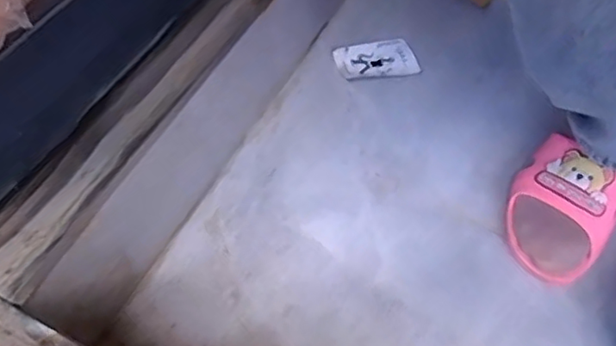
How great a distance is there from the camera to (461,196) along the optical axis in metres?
0.553

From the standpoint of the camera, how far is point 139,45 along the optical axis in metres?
0.430

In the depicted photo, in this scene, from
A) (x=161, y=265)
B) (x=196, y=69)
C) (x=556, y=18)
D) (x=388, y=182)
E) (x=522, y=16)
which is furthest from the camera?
(x=388, y=182)

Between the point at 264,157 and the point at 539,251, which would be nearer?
the point at 539,251

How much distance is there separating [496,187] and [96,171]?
36.4cm

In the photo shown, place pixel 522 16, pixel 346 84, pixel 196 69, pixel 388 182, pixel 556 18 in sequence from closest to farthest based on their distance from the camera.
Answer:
pixel 556 18, pixel 522 16, pixel 196 69, pixel 388 182, pixel 346 84

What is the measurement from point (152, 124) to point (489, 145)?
0.338 metres

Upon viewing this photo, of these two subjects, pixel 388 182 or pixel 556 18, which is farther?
pixel 388 182

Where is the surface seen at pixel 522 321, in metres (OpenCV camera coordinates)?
(0.177, 0.123, 0.483)

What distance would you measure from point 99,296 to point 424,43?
0.436 m

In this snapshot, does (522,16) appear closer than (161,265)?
Yes

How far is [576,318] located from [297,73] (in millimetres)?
360

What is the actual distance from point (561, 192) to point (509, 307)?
109mm

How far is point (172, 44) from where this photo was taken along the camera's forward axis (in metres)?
0.466

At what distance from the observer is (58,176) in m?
0.398

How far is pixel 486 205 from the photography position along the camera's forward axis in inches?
21.63

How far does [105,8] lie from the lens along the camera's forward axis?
0.375 meters

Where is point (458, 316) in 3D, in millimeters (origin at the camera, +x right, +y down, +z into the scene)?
(124, 118, 480)

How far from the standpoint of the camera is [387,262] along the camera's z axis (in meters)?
0.510

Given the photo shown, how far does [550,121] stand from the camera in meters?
0.593

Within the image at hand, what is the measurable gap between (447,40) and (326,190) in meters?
0.251

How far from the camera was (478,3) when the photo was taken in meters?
0.677

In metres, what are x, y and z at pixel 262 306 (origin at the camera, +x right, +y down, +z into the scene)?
(-0.038, 0.111, 0.484)
